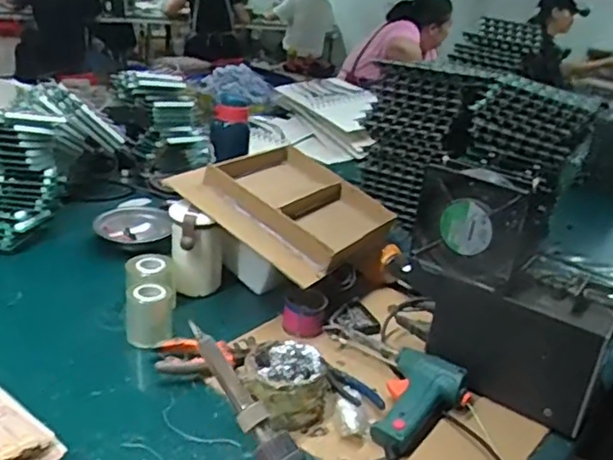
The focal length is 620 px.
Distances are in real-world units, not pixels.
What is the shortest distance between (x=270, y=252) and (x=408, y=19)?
2.14 m

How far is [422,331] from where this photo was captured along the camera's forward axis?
77.4cm

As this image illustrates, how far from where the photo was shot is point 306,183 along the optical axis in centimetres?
97.2

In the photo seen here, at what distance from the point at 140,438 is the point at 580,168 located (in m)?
1.42

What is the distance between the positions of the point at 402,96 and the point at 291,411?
22.84 inches

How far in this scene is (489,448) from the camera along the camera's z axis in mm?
644

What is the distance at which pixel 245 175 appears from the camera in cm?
100.1

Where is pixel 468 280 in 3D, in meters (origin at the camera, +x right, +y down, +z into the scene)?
(0.185, 0.057, 0.709)

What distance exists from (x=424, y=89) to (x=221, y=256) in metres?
0.42

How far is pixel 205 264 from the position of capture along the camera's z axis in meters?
0.86

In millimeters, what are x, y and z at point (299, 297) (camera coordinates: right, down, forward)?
(-9, 90, 834)

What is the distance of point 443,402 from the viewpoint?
69.1 cm

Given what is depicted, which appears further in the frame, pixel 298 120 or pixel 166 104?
pixel 298 120

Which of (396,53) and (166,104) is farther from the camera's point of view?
(396,53)

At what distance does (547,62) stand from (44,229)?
112.4 centimetres

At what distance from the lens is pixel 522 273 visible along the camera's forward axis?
2.253 ft

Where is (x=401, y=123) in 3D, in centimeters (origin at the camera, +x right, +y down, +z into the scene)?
(15.7, -17.6, 103.2)

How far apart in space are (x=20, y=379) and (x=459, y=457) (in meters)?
0.47

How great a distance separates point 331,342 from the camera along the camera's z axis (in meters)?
0.80

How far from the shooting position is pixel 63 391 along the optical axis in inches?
26.33

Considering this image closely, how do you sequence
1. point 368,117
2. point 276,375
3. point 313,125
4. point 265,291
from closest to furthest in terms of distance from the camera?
point 276,375, point 265,291, point 368,117, point 313,125

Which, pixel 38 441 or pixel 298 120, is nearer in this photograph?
pixel 38 441

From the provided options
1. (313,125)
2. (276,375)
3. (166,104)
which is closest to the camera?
(276,375)
